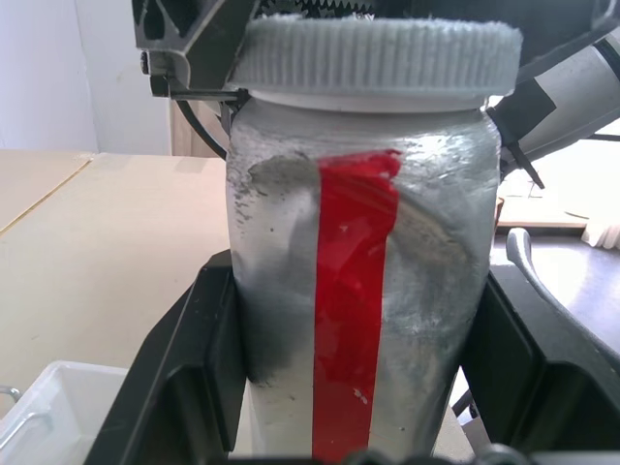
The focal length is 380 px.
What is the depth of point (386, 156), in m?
0.058
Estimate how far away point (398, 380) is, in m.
0.072
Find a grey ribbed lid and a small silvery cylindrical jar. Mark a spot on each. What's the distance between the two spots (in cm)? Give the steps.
Grey ribbed lid: at (410, 57), depth ≈ 5.3 cm
Small silvery cylindrical jar: at (366, 125), depth ≈ 5.8 cm
Offset across the image ≈ 1.0 cm
Depth offset = 5.8 − 5.3 = 0.5 cm
Distance = √(offset across the image² + depth offset²) = √(1.0² + 0.5²) = 1.1 cm
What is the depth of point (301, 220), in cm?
6.1
